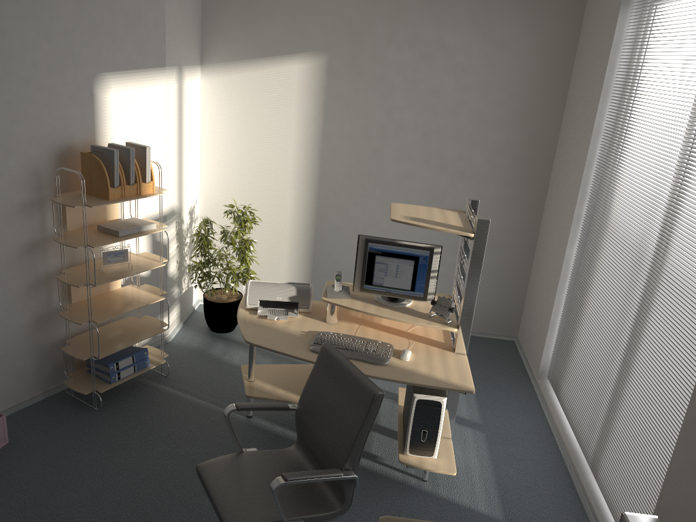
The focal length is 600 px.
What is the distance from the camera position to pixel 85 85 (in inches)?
147

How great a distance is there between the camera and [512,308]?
547 cm

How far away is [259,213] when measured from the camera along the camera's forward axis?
536 centimetres

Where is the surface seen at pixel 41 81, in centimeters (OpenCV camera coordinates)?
(-178, -104, 349)

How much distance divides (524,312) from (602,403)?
185 centimetres

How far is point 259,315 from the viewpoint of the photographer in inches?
151

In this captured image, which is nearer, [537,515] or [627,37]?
[537,515]

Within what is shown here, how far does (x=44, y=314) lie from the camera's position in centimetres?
389

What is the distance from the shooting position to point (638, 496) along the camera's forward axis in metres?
3.05

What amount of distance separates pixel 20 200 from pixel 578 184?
3677mm

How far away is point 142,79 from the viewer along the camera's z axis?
4.09 metres

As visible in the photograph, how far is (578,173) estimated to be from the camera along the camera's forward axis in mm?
4349

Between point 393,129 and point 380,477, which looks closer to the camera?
point 380,477

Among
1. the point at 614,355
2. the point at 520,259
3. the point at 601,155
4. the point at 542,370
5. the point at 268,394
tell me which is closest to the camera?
the point at 614,355

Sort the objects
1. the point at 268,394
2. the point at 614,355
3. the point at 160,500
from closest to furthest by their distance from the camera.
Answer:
the point at 160,500 → the point at 614,355 → the point at 268,394

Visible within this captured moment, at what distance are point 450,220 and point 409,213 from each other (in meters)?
0.25

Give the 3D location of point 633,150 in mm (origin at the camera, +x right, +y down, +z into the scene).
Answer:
(1701, -659, 3595)

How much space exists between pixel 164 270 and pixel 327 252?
1.45 metres

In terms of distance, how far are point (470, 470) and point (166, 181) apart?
2940 mm

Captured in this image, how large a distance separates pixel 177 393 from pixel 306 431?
171cm

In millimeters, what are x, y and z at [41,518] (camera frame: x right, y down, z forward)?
(-1549, 1302, 3050)

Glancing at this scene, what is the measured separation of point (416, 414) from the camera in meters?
3.47

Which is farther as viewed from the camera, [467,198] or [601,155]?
[601,155]
